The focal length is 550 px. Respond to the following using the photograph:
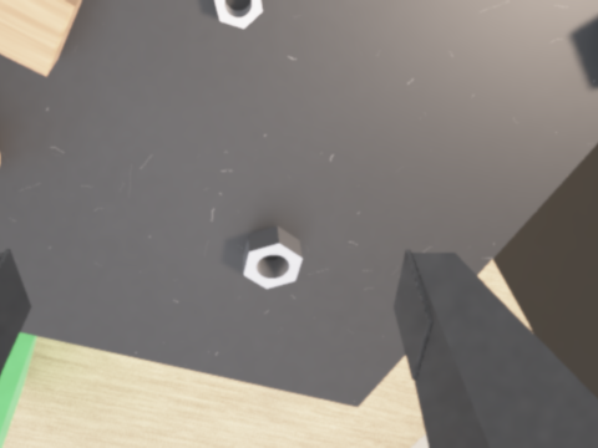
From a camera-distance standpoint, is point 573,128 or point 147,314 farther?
point 147,314

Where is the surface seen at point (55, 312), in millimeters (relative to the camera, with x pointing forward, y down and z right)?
(360, 60, -164)

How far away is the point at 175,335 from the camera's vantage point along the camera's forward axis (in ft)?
1.264

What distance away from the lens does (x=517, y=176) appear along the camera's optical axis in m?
0.327

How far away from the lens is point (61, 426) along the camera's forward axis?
194.0cm

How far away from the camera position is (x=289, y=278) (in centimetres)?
33.7

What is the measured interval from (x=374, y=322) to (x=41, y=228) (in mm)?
231

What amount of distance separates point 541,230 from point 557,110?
48.3cm

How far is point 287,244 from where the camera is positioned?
12.82 inches

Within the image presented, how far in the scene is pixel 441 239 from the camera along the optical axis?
1.157ft

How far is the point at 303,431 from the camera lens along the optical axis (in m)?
2.093

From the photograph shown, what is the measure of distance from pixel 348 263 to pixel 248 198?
0.272 ft

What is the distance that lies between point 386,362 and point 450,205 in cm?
15.0

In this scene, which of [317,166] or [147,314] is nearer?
[317,166]

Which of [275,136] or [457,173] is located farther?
[457,173]

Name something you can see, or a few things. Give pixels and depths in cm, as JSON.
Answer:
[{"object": "nut", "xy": [272, 268], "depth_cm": 34.4}]

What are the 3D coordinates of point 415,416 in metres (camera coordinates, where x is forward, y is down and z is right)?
(2.092, 0.720, 0.433)

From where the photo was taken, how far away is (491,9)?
10.42 inches
